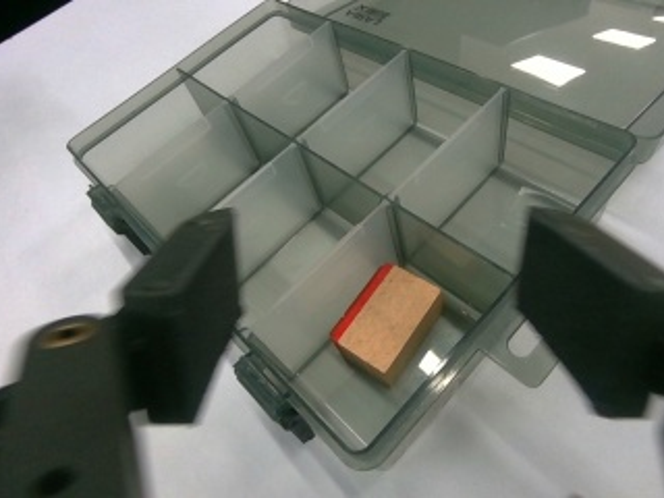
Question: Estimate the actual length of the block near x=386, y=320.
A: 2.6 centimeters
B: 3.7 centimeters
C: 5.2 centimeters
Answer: B

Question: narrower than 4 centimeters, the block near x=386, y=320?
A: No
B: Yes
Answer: B

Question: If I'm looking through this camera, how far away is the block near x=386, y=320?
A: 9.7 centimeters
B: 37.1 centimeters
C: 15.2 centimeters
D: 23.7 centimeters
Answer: C

